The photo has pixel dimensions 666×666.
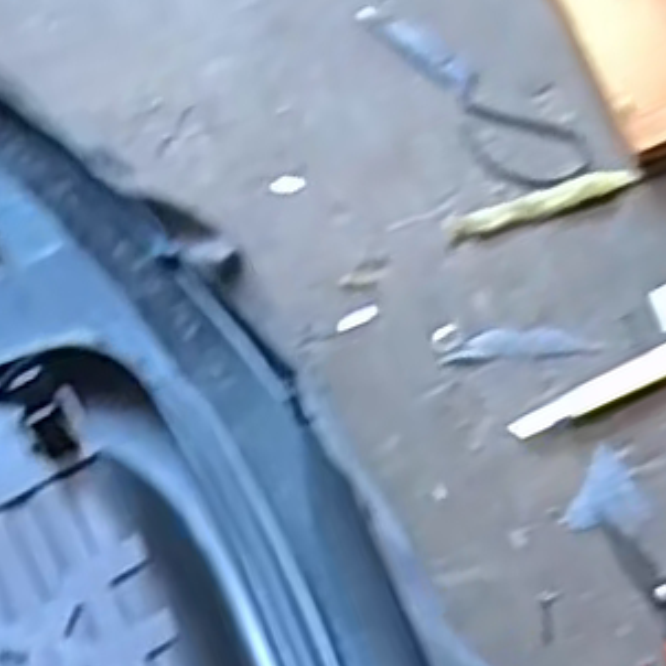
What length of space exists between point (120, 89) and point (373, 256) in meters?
0.21

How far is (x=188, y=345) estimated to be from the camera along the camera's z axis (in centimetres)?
57.3

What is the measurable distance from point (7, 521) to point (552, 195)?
0.46 m

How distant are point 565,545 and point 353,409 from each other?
15.3 centimetres

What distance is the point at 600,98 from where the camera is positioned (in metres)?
0.87

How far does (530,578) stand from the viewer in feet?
2.70

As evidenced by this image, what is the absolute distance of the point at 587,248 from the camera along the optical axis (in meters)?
0.86

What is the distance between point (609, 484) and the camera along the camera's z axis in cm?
82.6

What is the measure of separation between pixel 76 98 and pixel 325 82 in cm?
16.6

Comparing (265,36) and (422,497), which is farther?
(265,36)

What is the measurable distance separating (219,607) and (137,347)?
15.4 centimetres

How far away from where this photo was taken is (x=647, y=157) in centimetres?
85.3

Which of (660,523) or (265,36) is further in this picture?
(265,36)

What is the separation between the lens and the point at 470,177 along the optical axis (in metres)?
0.88

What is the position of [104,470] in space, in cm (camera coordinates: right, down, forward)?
(-8.5, 5.1, 52.3)

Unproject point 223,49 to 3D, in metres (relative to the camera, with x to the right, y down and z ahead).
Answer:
(-0.075, -0.193, 0.924)

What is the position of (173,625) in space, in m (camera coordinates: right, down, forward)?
(-0.055, 0.101, 0.490)

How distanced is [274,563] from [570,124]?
1.589ft

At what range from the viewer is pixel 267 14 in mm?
929

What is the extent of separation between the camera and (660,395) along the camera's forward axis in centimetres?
83.8

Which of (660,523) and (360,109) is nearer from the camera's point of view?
(660,523)
